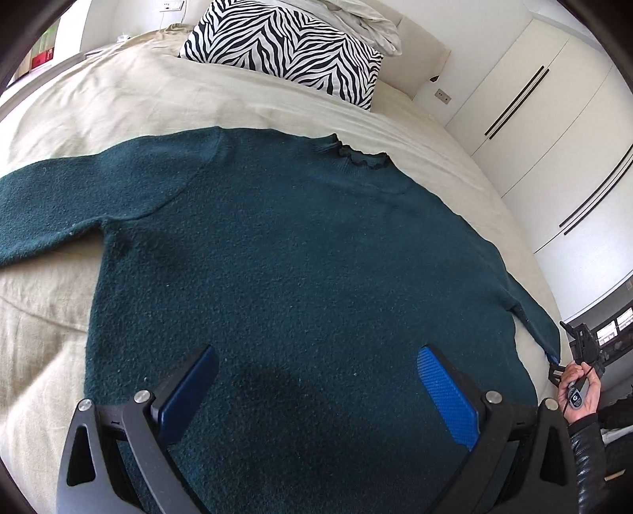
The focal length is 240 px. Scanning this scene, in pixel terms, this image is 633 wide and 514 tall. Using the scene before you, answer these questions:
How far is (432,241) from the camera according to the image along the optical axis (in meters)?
0.273

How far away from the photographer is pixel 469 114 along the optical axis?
150.0 cm

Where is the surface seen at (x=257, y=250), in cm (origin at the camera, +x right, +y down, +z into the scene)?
(-4.3, -1.7, 17.4)

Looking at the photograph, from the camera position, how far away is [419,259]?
0.244 m

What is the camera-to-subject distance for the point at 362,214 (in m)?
0.245

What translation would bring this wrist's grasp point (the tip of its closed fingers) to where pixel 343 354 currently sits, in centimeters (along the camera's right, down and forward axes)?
(1.9, 1.9, 2.6)

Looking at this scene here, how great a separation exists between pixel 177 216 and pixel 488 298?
35.8 centimetres

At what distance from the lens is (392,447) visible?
0.130m

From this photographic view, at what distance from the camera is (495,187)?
142.2 cm

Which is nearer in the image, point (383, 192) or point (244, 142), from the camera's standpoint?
point (244, 142)

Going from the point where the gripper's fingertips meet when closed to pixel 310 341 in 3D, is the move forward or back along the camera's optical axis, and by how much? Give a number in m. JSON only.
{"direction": "forward", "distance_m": 0.022}

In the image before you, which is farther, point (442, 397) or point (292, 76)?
point (292, 76)

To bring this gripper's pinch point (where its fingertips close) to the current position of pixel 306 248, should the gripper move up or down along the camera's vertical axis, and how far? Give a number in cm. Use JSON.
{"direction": "up", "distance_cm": 5.5}

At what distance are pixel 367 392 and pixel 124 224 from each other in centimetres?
20.5

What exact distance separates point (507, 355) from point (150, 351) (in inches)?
14.30

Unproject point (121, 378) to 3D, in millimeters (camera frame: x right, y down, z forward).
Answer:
(-108, 58, 93)

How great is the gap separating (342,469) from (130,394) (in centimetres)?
13.1

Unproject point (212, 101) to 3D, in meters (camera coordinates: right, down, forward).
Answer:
(-0.153, -0.255, 0.268)

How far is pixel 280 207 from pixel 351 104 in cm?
53.5

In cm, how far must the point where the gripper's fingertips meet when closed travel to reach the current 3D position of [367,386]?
5.8

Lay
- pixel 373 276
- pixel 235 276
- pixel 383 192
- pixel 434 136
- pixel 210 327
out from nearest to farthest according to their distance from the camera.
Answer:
1. pixel 210 327
2. pixel 235 276
3. pixel 373 276
4. pixel 383 192
5. pixel 434 136

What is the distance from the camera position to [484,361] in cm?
20.6

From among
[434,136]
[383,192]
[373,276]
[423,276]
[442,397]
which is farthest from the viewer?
[434,136]

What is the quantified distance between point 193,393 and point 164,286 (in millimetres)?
81

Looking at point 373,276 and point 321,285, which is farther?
point 373,276

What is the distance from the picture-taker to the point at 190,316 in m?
0.130

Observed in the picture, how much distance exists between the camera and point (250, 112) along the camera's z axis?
0.282 m
